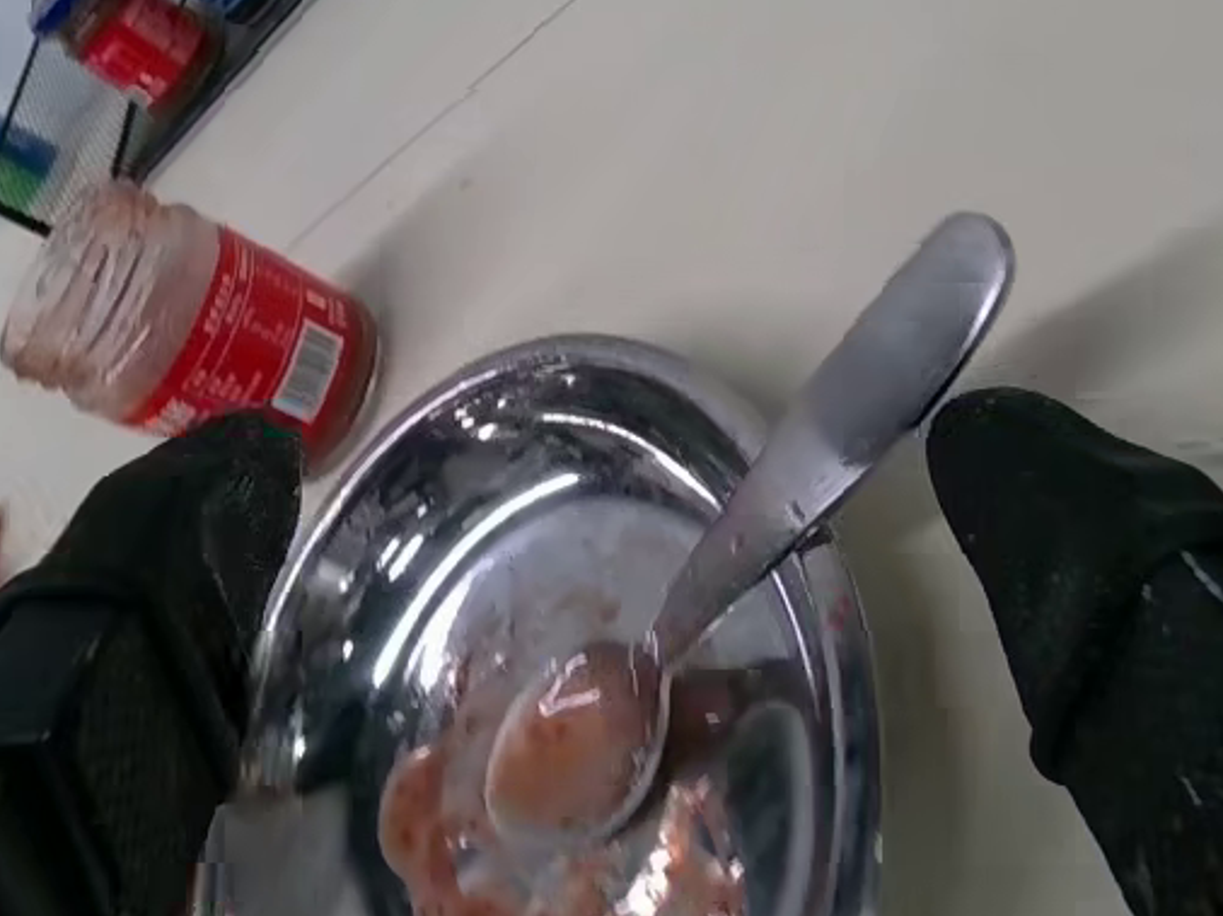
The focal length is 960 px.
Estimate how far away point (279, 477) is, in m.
0.094
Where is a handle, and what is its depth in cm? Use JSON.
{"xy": [902, 385], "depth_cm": 9.4}
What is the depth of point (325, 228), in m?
0.334
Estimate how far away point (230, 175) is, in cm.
43.0
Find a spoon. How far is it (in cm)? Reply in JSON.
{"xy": [578, 735], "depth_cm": 16.2}
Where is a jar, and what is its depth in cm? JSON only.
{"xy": [165, 322], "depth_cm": 22.2}
